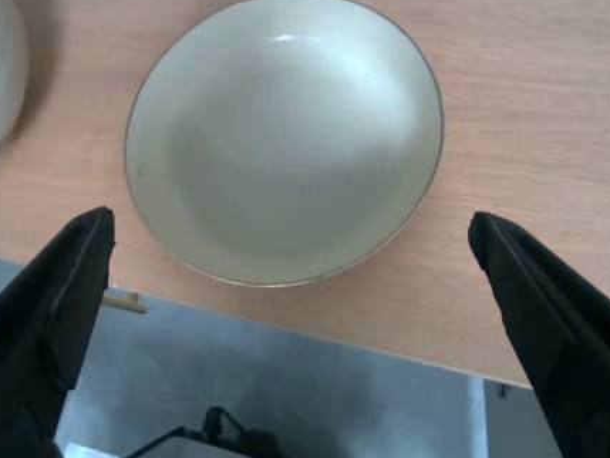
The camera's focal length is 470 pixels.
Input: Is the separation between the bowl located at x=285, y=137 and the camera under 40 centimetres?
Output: yes
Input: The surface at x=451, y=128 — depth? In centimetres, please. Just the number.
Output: 21.2
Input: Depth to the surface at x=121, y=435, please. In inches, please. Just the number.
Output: 37.7
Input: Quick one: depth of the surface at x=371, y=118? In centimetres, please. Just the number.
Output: 21.6
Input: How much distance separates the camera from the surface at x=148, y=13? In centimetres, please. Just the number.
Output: 24.5
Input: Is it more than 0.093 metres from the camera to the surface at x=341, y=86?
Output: yes
